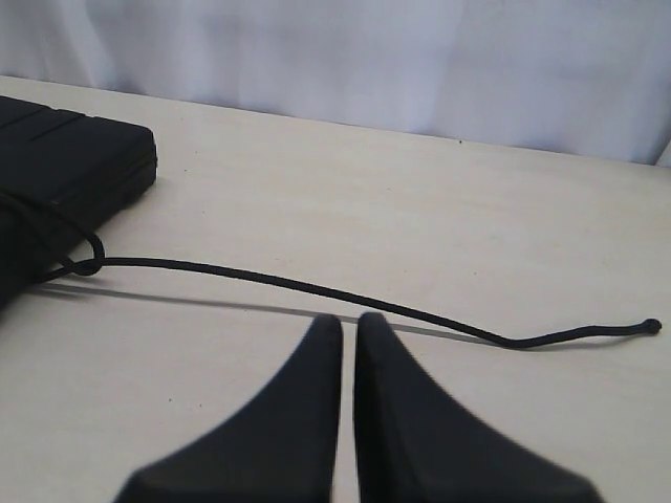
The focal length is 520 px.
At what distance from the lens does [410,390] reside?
82 millimetres

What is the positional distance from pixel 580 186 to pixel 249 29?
45.3 centimetres

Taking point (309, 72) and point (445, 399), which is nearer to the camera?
point (445, 399)

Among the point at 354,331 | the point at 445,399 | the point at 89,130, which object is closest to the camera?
the point at 445,399

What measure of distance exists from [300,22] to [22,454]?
0.54 meters

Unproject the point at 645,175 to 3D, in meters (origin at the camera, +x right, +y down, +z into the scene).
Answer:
(0.406, -0.073, 0.682)

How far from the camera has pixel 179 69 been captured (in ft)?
2.27

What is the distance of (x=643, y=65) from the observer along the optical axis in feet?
2.10

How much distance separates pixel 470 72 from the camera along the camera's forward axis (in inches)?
26.05

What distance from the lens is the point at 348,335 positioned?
0.380 feet

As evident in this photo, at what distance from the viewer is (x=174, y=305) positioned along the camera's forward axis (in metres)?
0.39

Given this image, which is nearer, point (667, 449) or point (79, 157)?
point (667, 449)

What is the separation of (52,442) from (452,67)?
58.0cm

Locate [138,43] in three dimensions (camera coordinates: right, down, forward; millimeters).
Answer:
(-254, -244, 677)

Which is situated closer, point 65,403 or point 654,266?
point 65,403

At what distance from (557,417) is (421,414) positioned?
316mm

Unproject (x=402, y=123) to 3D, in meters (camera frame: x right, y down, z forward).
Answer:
(0.092, -0.148, 0.706)

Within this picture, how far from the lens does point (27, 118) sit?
473mm

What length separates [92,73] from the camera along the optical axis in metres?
0.70

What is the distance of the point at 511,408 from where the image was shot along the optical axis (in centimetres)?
34.6

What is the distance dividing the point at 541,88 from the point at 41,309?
60.6 centimetres

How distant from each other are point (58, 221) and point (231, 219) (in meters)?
0.15

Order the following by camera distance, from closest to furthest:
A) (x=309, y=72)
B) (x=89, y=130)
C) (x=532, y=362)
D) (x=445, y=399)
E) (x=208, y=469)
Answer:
(x=208, y=469)
(x=445, y=399)
(x=532, y=362)
(x=89, y=130)
(x=309, y=72)
